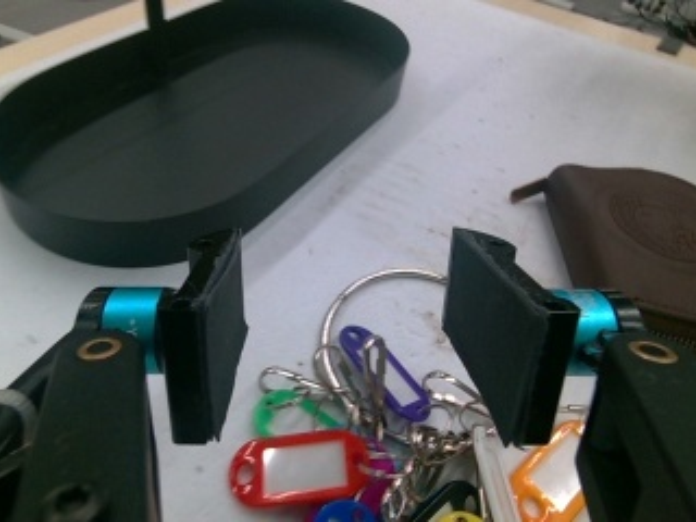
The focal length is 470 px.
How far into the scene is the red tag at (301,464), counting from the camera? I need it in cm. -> Around 15.8 cm.
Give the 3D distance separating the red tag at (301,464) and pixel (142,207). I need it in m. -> About 0.153 m, straight-line.
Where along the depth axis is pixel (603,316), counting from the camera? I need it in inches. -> It's 3.3 in away.
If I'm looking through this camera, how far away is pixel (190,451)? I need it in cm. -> 16.2 cm, roughly.
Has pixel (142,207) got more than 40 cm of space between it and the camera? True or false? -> false
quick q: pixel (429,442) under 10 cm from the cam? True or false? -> false
